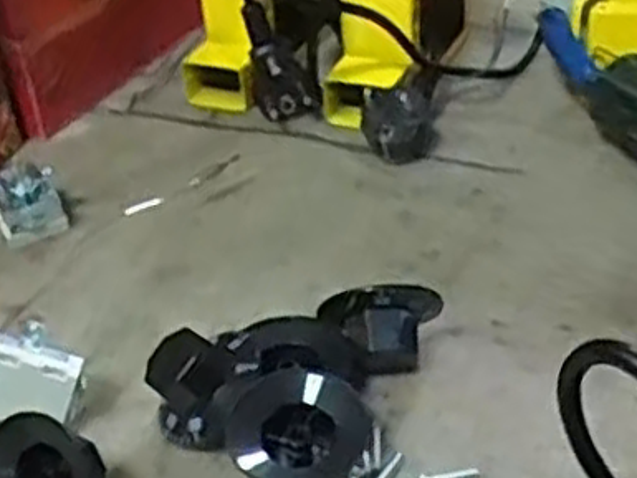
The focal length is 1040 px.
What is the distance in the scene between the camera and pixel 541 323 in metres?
0.43

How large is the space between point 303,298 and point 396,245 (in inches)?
2.27

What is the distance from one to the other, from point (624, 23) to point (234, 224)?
0.23 metres

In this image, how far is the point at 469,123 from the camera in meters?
0.57

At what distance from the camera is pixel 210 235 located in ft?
1.64

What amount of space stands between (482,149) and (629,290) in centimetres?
13.2

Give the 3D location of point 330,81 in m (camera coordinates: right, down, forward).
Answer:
(0.006, -0.085, 0.578)

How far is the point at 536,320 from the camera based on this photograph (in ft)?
1.42

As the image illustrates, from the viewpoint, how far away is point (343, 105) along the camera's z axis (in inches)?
22.88

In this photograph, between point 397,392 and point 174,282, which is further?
point 174,282

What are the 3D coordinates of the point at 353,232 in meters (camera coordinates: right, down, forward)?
(0.016, -0.003, 0.495)

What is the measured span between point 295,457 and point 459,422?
0.07 meters

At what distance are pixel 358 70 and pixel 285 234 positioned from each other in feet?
0.42

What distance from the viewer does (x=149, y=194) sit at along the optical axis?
0.54 m

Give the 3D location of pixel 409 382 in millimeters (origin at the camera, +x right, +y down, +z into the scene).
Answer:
(35, 56, 406)

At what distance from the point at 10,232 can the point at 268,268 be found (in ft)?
0.42

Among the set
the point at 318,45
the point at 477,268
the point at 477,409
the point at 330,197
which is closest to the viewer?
the point at 477,409

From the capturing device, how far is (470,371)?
16.21 inches

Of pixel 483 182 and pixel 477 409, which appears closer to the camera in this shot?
pixel 477 409

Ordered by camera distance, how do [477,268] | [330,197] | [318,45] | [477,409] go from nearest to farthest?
1. [477,409]
2. [477,268]
3. [330,197]
4. [318,45]

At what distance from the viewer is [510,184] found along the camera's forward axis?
52.5 centimetres

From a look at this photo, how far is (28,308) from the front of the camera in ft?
1.54
